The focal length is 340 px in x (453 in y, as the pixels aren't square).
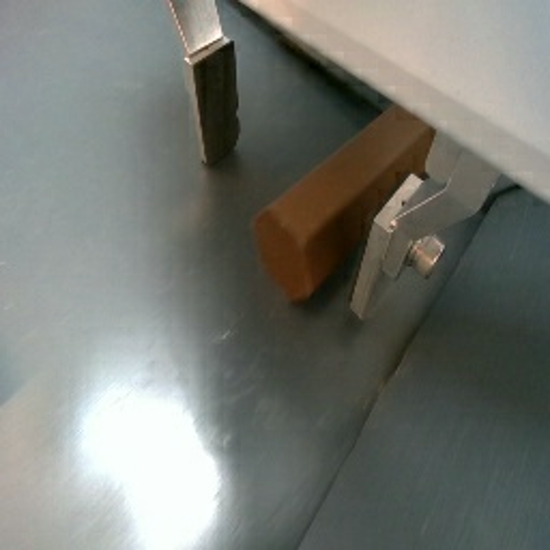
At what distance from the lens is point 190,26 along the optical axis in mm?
136

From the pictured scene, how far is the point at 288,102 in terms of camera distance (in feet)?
0.64

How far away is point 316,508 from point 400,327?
6.5 cm

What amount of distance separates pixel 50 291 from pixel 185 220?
5.7cm

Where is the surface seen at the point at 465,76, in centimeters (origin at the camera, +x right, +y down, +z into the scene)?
(3.7, -2.8, 6.2)

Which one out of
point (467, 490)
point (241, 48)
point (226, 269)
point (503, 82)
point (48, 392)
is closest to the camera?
point (503, 82)

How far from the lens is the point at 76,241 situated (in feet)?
0.46

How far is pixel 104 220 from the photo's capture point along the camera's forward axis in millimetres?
146

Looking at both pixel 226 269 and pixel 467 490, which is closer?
pixel 467 490

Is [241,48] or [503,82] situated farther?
[241,48]

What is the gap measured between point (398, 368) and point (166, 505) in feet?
0.28

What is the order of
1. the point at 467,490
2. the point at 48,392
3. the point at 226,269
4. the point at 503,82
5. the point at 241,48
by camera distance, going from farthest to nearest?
the point at 241,48 > the point at 226,269 > the point at 48,392 > the point at 467,490 > the point at 503,82

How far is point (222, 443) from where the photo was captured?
11.4 centimetres

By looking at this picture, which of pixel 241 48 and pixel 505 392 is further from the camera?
pixel 241 48

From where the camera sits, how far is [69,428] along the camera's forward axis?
110mm

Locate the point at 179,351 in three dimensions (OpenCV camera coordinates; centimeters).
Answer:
(-3.4, 2.1, 12.6)

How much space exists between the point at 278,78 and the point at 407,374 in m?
0.15

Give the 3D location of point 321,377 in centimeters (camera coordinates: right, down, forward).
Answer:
(2.0, 2.9, 12.8)

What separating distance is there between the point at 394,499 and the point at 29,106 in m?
0.21

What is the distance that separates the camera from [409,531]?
84 millimetres

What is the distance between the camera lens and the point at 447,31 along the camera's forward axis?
6.2cm

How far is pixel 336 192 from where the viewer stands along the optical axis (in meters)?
0.13
